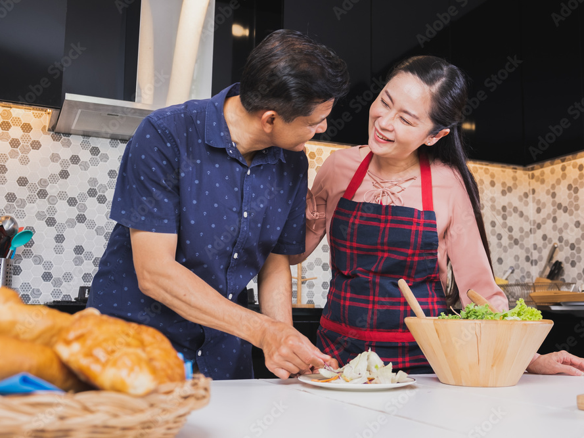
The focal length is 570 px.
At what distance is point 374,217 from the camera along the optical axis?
1507 millimetres

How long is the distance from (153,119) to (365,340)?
0.73 metres

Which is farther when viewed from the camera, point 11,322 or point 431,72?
point 431,72

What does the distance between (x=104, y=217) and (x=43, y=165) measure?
0.37 meters

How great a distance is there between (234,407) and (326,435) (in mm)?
188

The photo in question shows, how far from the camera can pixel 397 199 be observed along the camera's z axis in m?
1.53

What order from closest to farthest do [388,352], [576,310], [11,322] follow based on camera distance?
[11,322]
[388,352]
[576,310]

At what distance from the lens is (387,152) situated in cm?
149

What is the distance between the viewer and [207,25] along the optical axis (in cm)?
273

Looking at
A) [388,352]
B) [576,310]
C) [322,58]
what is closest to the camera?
[322,58]

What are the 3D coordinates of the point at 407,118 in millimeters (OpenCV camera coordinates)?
(301, -261, 1474)

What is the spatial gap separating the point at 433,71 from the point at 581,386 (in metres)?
0.85

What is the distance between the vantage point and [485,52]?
11.3 ft

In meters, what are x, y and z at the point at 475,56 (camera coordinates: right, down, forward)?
(1.11, -0.98, 3.41)

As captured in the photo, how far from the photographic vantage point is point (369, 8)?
3.16 metres

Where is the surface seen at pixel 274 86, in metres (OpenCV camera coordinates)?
(-0.04, -0.27, 1.16)

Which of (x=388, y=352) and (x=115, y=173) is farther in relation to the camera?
(x=115, y=173)

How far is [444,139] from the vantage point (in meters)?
1.60

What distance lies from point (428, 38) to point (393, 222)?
2168mm

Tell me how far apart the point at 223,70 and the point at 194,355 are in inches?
71.2

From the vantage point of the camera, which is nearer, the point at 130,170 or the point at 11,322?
the point at 11,322

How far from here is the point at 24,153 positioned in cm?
271

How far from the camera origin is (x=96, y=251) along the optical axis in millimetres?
2791
